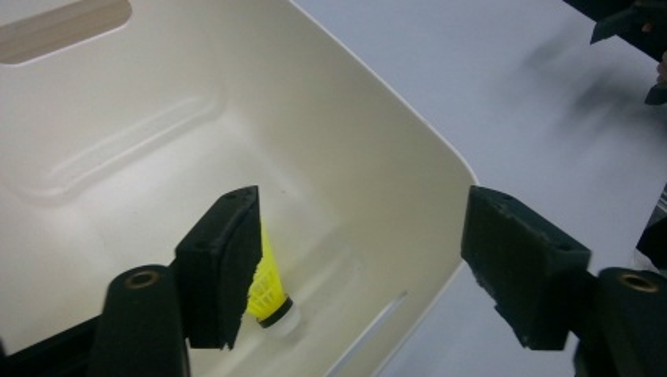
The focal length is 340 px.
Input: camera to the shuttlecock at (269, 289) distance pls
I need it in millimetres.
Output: approx. 223 mm
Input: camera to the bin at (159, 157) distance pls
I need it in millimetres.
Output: approx. 283 mm
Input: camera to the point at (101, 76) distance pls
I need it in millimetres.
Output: approx. 242 mm
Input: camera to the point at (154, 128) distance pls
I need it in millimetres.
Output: approx. 291 mm
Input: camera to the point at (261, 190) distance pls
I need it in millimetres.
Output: approx. 288 mm
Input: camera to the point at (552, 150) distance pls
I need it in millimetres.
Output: approx. 377 mm
